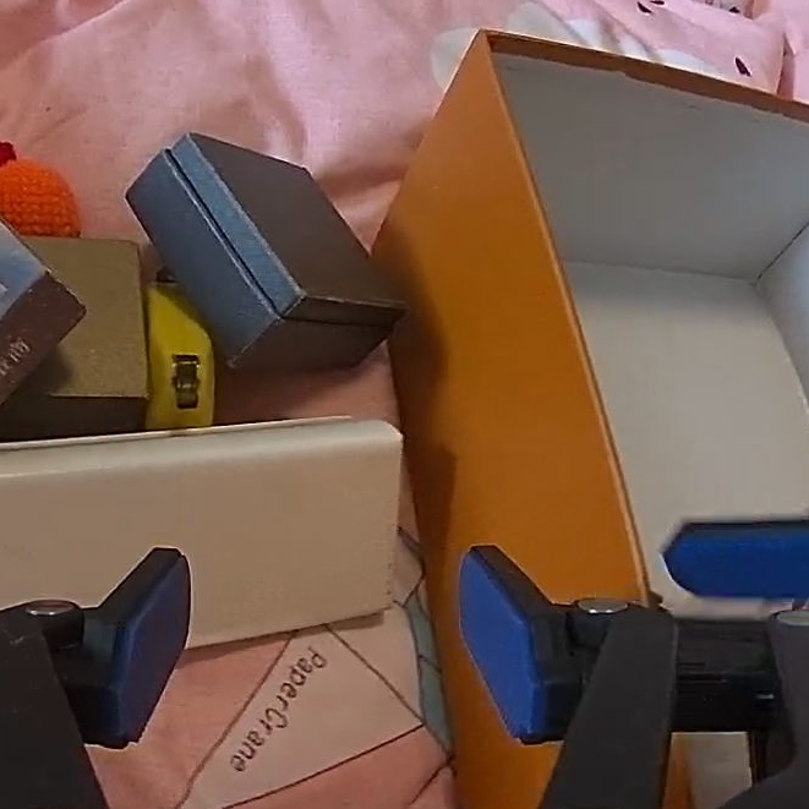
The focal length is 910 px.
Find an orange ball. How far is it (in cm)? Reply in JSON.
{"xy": [36, 196], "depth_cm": 28.6}
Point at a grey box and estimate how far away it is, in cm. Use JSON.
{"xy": [262, 257], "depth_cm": 26.2}
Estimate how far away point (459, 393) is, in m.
0.28
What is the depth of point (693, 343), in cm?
38.5
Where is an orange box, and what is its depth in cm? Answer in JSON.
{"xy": [507, 392], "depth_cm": 25.1}
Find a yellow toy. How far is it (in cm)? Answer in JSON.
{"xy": [179, 367], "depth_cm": 26.0}
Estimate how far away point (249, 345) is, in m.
0.26
